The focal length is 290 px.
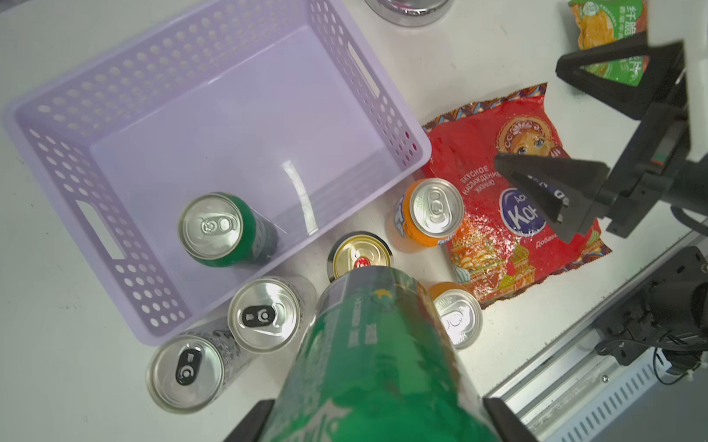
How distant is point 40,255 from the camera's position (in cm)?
35.5

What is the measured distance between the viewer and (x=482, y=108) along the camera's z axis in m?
0.399

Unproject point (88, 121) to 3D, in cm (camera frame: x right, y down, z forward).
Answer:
(-29.6, -10.2, 34.5)

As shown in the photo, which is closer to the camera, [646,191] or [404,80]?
[646,191]

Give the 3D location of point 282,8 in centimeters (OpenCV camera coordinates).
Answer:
(-8.7, -24.4, 38.0)

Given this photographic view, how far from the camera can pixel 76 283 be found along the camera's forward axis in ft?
1.162

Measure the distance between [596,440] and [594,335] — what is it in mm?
134

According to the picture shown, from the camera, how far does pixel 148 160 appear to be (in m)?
0.377

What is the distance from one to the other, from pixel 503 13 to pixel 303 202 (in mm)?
401

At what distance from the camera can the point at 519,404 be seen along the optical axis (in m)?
0.379

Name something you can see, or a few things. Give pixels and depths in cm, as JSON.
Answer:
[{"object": "pale-lilac perforated plastic basket", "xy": [56, 149], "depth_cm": 31.2}]

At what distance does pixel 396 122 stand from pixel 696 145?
24.3 centimetres

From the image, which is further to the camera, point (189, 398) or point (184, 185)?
point (184, 185)

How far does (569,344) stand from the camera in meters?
0.395

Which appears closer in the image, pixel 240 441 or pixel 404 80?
pixel 240 441

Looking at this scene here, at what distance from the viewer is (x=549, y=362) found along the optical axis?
1.279 ft

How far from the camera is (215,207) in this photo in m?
0.269

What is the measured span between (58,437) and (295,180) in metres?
0.387
